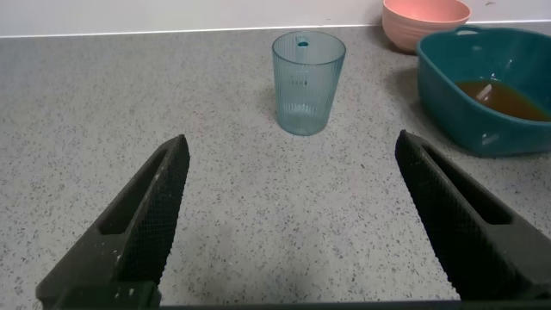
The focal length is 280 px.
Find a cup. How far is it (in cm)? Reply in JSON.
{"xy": [307, 83], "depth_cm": 30.7}
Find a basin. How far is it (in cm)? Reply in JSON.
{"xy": [448, 90], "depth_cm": 31.9}
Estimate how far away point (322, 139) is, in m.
0.37
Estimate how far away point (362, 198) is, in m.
0.30
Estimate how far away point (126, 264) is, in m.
0.07
